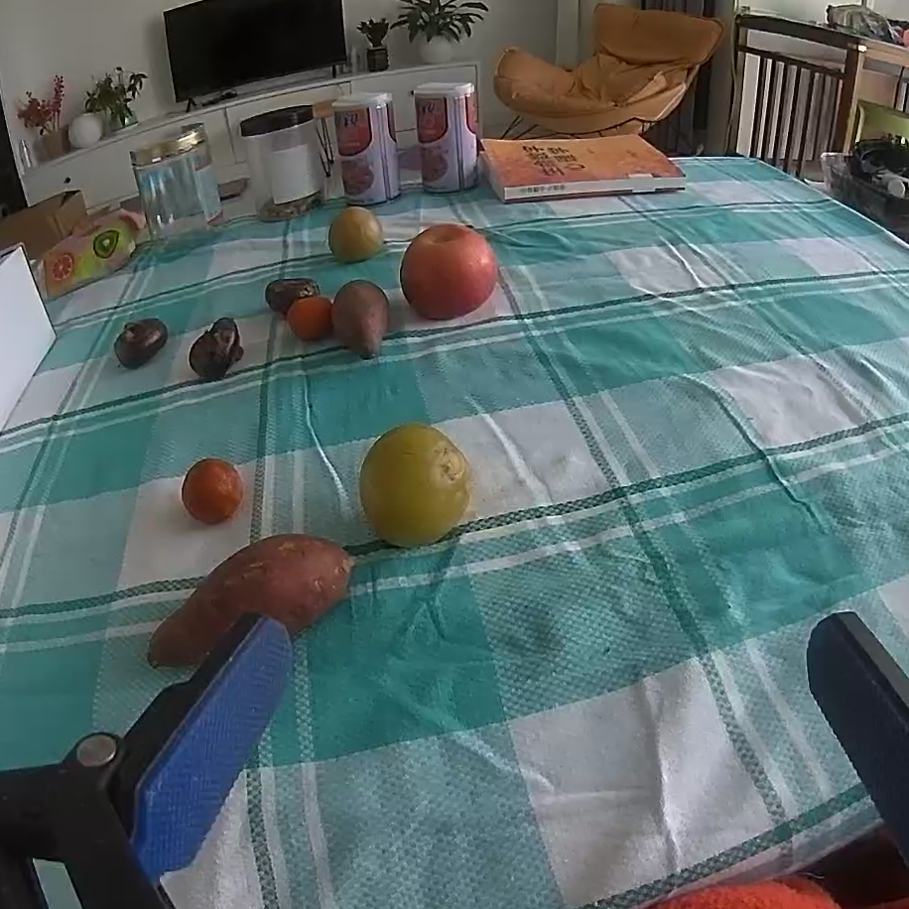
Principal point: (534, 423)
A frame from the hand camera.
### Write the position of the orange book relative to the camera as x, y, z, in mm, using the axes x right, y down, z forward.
85, -308, 628

